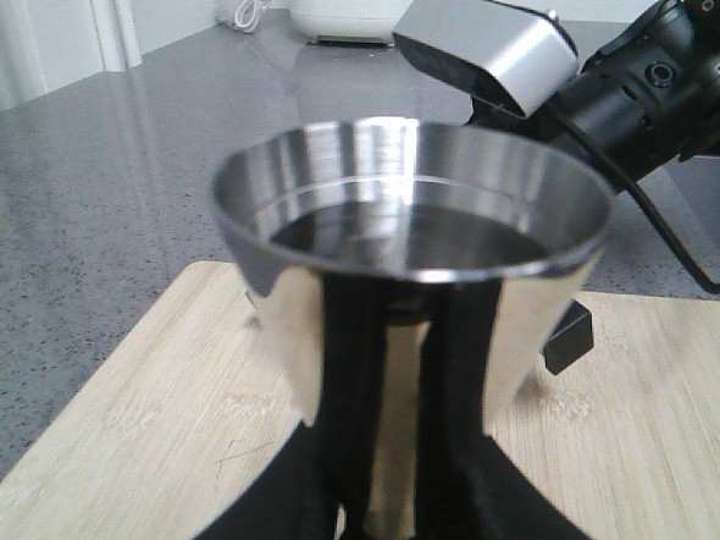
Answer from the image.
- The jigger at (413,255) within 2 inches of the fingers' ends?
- Yes
